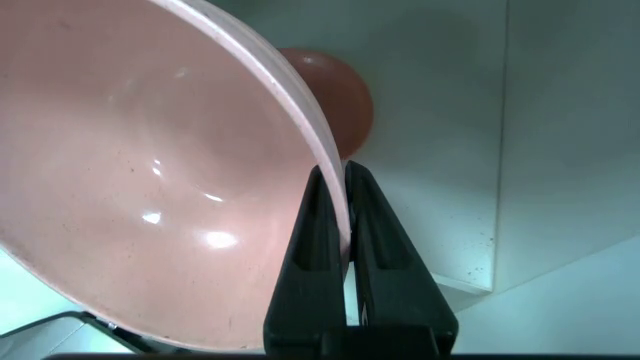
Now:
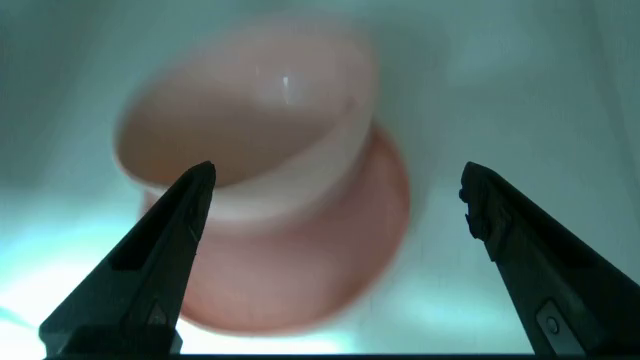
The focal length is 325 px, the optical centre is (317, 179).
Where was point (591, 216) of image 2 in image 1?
[466, 135]
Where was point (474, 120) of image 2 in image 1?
[415, 79]
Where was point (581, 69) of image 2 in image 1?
[483, 57]
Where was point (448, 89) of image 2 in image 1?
[403, 59]
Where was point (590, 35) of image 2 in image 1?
[494, 37]
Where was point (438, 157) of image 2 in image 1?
[390, 98]
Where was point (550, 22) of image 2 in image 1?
[473, 25]
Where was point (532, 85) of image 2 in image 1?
[453, 63]
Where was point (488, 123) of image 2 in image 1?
[423, 82]
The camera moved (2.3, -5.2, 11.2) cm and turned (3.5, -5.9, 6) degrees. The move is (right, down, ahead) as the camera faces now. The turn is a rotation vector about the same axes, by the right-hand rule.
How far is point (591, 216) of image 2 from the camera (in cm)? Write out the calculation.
Match in image 1: (466, 135)
Lens distortion: small
Corrected for the turn = (466, 135) rotated by (-3.5, 5.9, -6) degrees = (502, 135)
Disparity in x = 502 − 591 = -89 px
Pixels from centre = 502 − 317 = 185 px
Depth = (focal length × move right − pixels from centre × move ahead) / disparity = (325 × 2.3 − 185 × 11.2) / (-89) = (747.5 − 2072) / (-89) = -1324.5 / (-89) = 14.9 cm
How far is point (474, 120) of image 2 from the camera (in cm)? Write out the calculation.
Match in image 1: (415, 79)
Lens distortion: small
Corrected for the turn = (415, 79) rotated by (-3.5, 5.9, -6) degrees = (440, 86)
Disparity in x = 440 − 474 = -34 px
Pixels from centre = 440 − 317 = 123 px
Depth = (focal length × move right − pixels from centre × move ahead) / disparity = (325 × 2.3 − 123 × 11.2) / (-34) = (747.5 − 1377.6) / (-34) = -630.1 / (-34) = 18.5 cm
